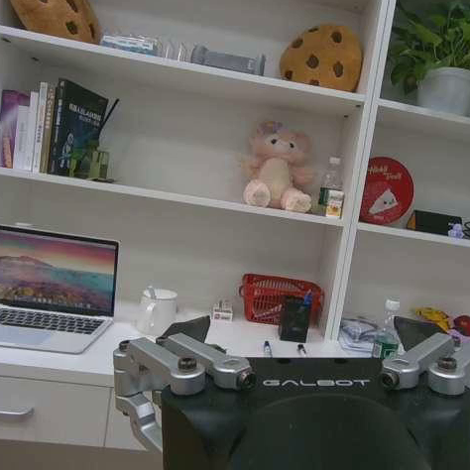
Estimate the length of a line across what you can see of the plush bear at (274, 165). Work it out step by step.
Physical size ≈ 20.6 cm
Opposite edges: (244, 162), (311, 169)
Apparent size = √((311 − 244)² + (169 − 162)²) = 67 px
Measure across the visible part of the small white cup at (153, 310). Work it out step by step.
Physical size ≈ 8.5 cm
Opposite edges: (140, 308), (175, 315)
Apparent size = √((175 − 140)² + (315 − 308)²) = 36 px
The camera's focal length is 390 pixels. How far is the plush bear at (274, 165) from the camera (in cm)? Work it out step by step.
Distance = focal length × physical size ÷ apparent size = 390 × 20.6 ÷ 67 = 119.9 cm
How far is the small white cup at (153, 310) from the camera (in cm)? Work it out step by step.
Distance = focal length × physical size ÷ apparent size = 390 × 8.5 ÷ 36 = 92.1 cm
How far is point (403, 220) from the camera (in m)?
1.335
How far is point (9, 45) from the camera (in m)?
1.022
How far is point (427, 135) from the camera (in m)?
1.319
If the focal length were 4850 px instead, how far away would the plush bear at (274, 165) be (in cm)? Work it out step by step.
Distance = focal length × physical size ÷ apparent size = 4850 × 20.6 ÷ 67 = 1491.2 cm
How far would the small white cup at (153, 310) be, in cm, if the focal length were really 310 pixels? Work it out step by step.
Distance = focal length × physical size ÷ apparent size = 310 × 8.5 ÷ 36 = 73.2 cm
